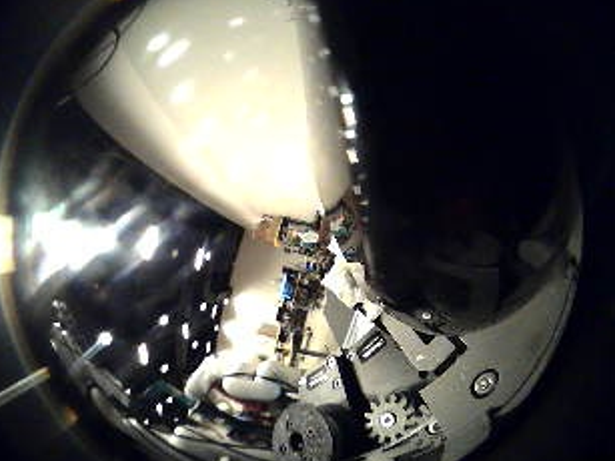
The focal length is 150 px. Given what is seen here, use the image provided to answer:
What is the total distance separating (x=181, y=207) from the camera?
10.027 ft

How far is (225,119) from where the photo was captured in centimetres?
78.2

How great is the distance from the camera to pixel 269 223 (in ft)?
8.792

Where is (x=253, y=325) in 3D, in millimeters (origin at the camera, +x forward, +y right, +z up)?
(5001, -2028, -3612)

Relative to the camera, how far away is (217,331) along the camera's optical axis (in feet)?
16.343

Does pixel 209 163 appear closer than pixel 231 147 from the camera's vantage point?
No

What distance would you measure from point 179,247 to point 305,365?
14.937ft

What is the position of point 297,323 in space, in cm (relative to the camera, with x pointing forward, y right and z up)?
(485.8, -34.3, -328.2)

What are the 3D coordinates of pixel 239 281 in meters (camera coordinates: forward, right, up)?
(5.628, -2.720, -2.061)

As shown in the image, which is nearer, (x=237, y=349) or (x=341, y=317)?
(x=341, y=317)

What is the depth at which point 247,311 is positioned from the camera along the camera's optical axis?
522.1cm

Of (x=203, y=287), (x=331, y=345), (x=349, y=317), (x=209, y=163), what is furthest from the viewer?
(x=203, y=287)

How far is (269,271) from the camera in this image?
5652mm

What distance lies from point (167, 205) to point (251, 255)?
12.413 ft

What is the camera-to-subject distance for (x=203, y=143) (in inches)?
42.08

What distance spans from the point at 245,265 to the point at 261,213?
3811 mm

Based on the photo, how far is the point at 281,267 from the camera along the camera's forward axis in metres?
5.639

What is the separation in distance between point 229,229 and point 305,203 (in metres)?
4.525

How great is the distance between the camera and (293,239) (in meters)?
1.776

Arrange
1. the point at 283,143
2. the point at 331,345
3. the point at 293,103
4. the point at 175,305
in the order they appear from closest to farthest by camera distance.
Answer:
the point at 293,103 < the point at 283,143 < the point at 331,345 < the point at 175,305

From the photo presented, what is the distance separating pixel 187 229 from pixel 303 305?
4.203m

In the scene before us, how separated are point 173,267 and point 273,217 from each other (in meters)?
3.037

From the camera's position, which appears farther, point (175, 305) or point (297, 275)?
point (297, 275)
